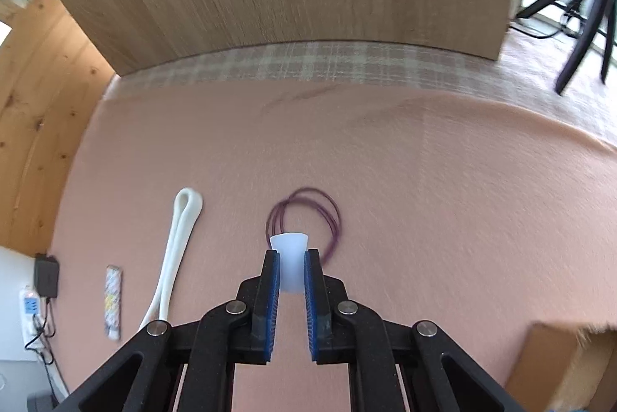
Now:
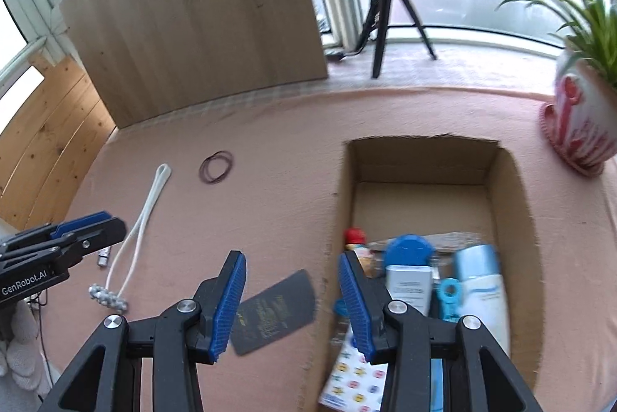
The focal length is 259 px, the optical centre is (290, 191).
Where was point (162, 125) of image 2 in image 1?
[183, 83]
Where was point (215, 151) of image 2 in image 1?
[299, 185]
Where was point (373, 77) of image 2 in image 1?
[558, 93]
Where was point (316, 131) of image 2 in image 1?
[501, 195]
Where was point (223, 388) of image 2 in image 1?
out of view
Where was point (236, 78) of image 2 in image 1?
[334, 14]
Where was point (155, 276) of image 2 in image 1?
hidden
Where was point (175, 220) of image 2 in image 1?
hidden
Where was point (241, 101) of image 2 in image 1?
[340, 62]
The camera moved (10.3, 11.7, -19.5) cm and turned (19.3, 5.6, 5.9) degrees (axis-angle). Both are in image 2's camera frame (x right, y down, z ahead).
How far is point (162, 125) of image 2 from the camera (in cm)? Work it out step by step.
In image 1: (183, 83)
Lens distortion: too large to triangulate
Depth ≈ 48.0 cm
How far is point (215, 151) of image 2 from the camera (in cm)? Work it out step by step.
In image 1: (299, 185)
Lens distortion: small
With the camera's turn undone = (299, 185) rotated by (-19.3, -5.6, -5.9) degrees = (277, 275)
Parallax in y = 275 − 151 = 124 px
Pixels from centre = 275 − 191 = 84 px
Depth = (focal length × move down − pixels from centre × move ahead) / parallax = (259 × 11.7 − 84 × (-19.5)) / 124 = (3030.3 − (-1638)) / 124 = 4668.3 / 124 = 37.6 cm
